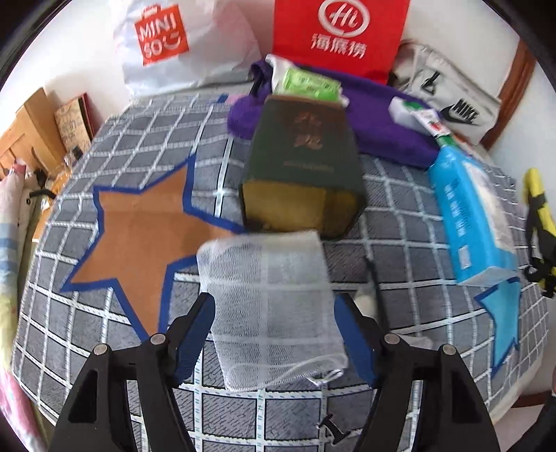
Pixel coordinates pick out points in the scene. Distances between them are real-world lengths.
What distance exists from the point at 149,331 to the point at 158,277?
1.65 inches

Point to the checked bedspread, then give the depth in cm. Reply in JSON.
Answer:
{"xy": [115, 334], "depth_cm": 12.0}

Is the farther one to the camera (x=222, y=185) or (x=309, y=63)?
(x=309, y=63)

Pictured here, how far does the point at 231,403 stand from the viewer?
0.110 meters

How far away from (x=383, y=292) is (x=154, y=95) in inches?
17.23

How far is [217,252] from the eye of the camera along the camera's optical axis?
158 millimetres

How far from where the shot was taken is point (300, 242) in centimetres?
16.6

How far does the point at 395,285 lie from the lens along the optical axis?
155mm

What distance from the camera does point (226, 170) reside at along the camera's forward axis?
0.622 feet

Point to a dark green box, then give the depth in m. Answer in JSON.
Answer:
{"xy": [302, 167], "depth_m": 0.121}

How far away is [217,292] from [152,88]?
371mm

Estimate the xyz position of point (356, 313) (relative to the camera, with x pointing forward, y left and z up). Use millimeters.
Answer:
(89, -37, -33)

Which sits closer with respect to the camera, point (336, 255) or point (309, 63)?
point (336, 255)

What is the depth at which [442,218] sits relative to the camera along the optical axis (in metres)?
0.193

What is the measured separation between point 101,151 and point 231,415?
0.336 metres

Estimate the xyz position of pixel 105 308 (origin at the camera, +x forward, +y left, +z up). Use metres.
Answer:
(0.127, 0.138, -0.054)

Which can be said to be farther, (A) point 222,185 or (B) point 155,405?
(A) point 222,185

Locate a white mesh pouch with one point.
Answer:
[271,309]

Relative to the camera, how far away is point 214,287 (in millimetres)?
146

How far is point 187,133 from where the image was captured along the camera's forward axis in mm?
221

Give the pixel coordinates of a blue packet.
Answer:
(476, 216)
